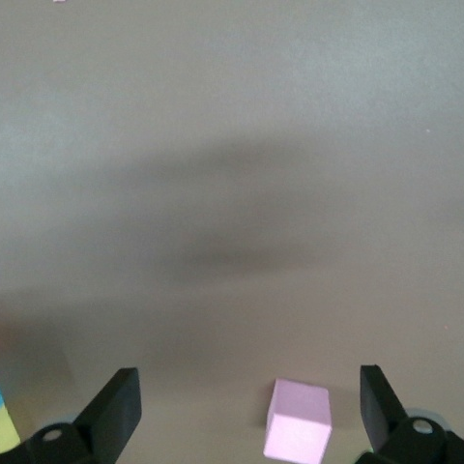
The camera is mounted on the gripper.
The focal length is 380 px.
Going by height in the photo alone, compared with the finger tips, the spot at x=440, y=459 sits lower.
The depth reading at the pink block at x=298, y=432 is 40.1 centimeters.
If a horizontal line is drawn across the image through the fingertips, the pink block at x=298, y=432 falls below it.
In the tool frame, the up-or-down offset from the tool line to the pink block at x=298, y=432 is 18.1 centimeters down.
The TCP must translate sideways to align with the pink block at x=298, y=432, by 3.7 centimeters to the right.
